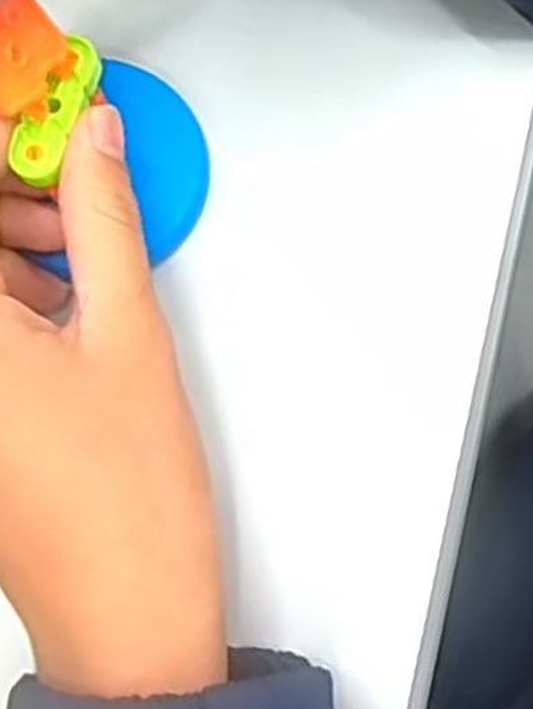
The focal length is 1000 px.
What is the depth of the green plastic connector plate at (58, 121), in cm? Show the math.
Edge pixels: (86, 37), (22, 182)
Actual span ≈ 3.8 cm
Span in pixels = √((86 − 22)² + (182 − 37)²) = 158 px
Distance from the camera = focal length × actual span / span in pixels = 1000 × 3.8 / 158 = 24.1 cm
